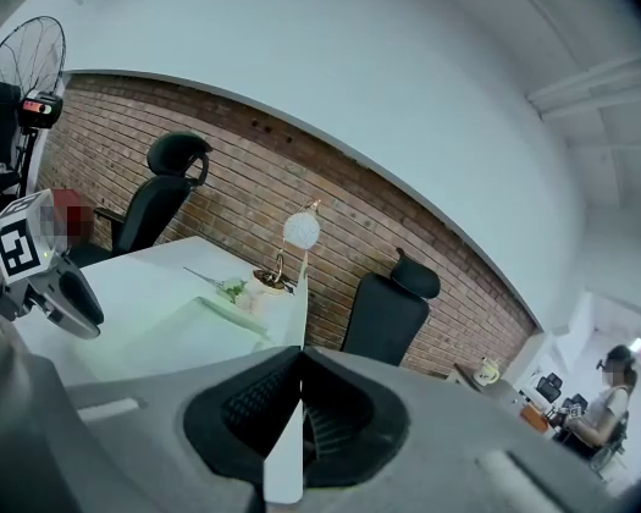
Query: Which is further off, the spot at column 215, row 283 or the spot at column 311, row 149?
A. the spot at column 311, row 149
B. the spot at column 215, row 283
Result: A.
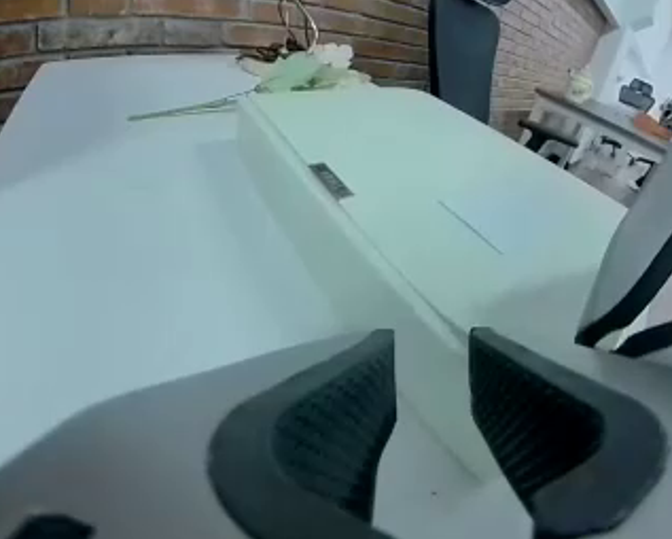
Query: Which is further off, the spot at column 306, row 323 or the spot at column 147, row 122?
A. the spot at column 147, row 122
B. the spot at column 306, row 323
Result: A.
